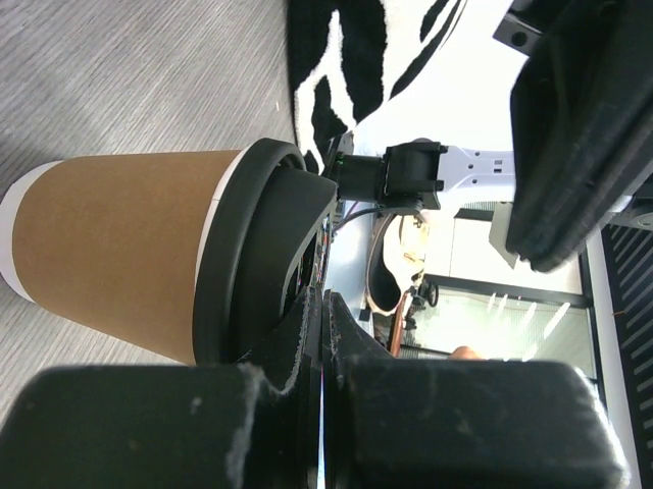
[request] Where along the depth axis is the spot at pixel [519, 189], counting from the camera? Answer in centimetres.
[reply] The spot at pixel [519, 189] sits about 13.6 cm away.
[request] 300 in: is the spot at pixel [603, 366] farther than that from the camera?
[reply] no
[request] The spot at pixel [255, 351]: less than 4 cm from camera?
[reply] no
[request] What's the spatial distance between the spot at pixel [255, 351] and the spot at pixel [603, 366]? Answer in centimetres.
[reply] About 485.4 cm.
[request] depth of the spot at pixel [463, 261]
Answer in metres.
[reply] It's 4.507 m away.
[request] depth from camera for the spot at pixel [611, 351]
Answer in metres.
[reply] I'd say 3.966 m.
